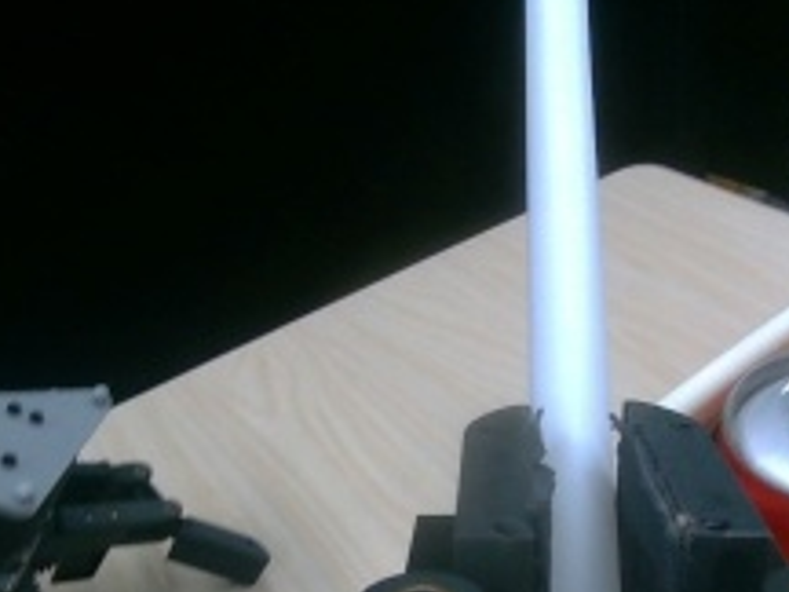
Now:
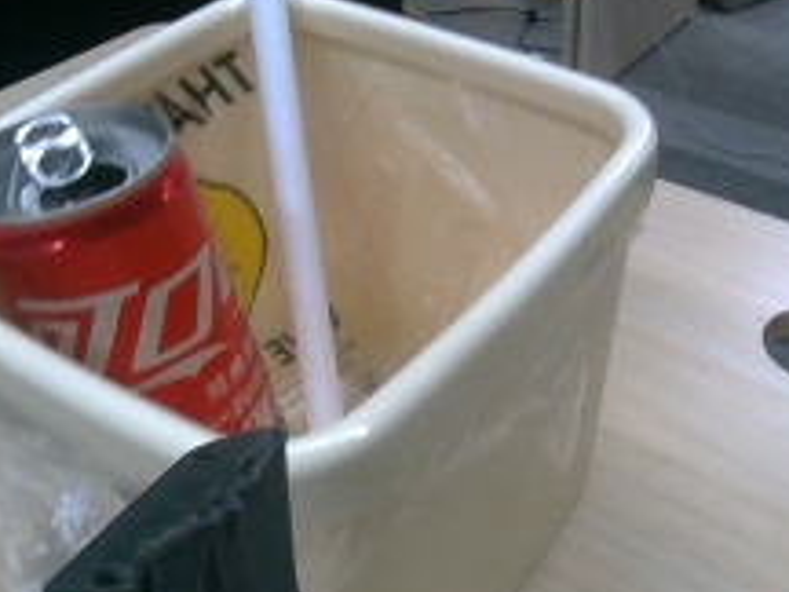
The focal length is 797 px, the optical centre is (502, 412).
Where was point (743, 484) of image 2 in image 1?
out of view
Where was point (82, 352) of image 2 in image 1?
out of view
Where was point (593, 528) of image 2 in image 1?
out of view
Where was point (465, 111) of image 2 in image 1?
out of view
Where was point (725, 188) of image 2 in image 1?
out of view
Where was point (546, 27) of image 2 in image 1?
out of view
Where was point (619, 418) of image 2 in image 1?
out of view
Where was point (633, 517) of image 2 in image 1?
out of view
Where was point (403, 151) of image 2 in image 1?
out of view
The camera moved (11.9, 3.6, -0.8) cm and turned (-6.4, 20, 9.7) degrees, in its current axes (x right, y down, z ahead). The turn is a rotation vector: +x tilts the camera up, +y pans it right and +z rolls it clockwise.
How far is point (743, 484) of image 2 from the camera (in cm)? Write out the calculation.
Match in image 1: out of view, so can't triangulate
Depth by eye ≈ 31.6 cm
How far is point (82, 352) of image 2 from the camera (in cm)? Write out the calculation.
Match in image 1: out of view, so can't triangulate
Depth by eye ≈ 20.2 cm
